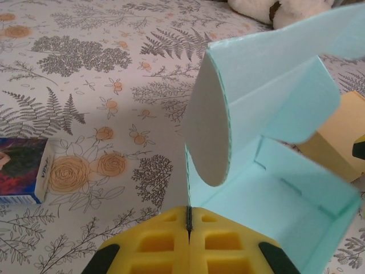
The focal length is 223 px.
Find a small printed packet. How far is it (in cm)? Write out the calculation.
Pixel: (20, 172)
Edge pixels: (26, 138), (26, 203)
Size in the image = 203 - 138 = 65 px
True size ≈ 5.5 cm
Depth = focal length × true size / size in the image = 223 × 5.5 / 65 = 18.9 cm
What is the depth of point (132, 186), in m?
0.219
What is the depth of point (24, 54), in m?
0.287
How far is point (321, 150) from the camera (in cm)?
27.6
